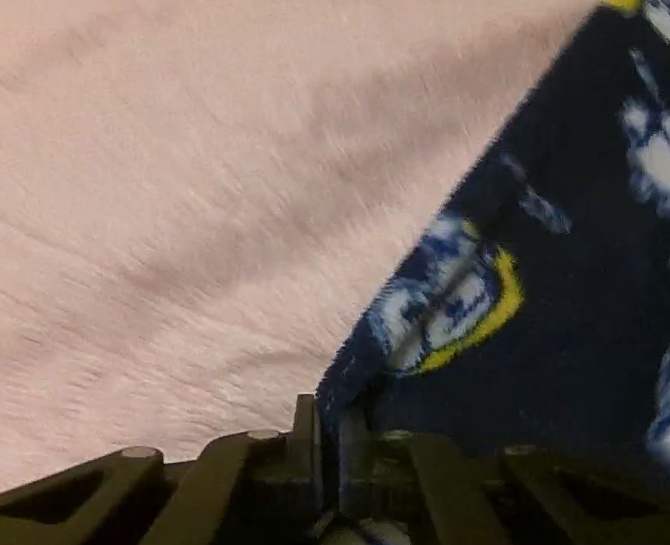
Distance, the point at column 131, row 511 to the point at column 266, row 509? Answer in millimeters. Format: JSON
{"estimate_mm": 27}
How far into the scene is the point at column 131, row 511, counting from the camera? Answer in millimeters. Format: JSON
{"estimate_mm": 73}
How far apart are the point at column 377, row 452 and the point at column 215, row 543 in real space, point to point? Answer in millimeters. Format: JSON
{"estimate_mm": 43}
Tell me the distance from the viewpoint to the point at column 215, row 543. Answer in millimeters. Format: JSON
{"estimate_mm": 64}
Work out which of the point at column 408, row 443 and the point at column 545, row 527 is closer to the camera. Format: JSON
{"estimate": "point at column 545, row 527"}
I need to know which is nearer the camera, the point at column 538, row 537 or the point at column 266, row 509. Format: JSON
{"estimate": "point at column 538, row 537"}
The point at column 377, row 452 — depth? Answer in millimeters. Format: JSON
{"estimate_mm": 98}
